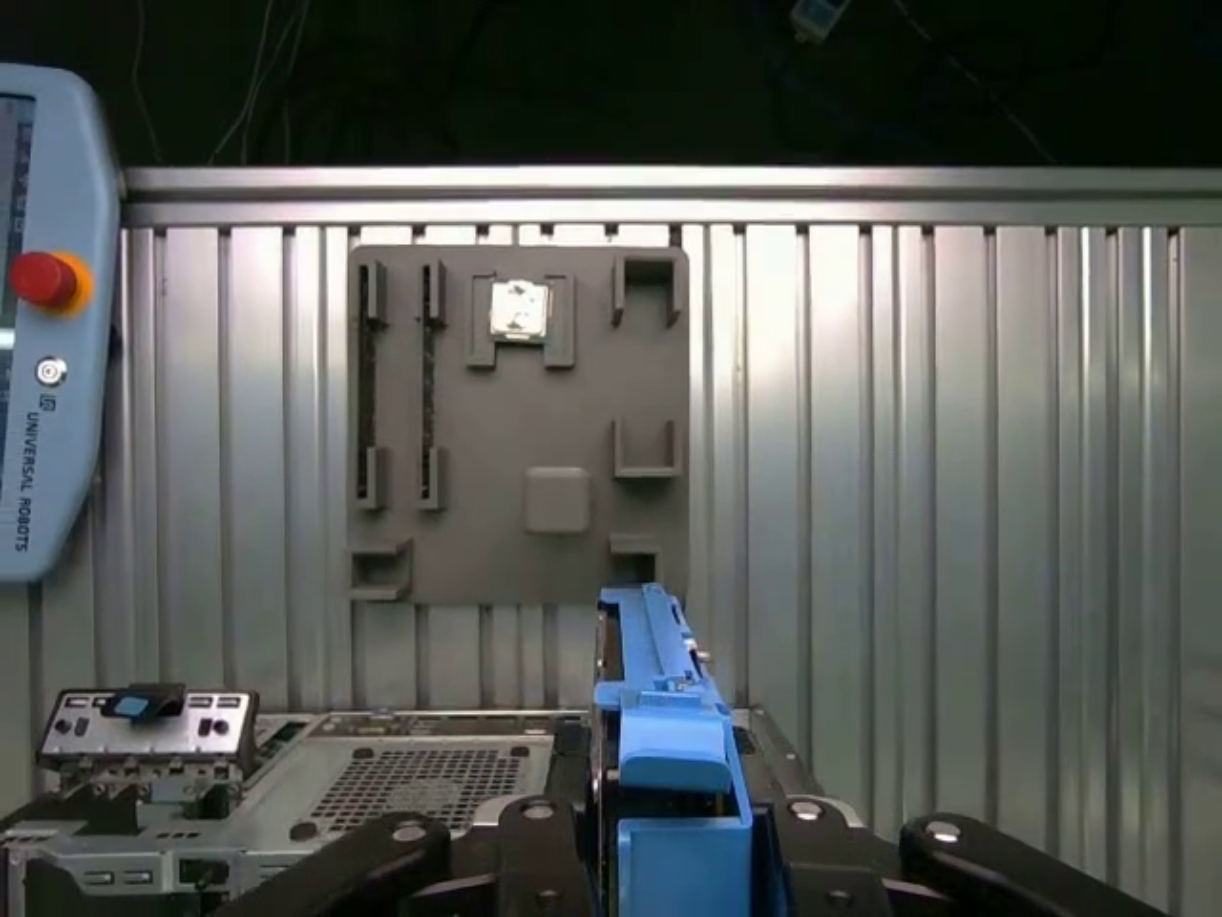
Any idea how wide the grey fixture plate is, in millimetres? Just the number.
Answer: 193
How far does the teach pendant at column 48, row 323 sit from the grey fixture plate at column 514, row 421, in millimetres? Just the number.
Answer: 270
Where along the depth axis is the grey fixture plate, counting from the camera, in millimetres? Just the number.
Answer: 460
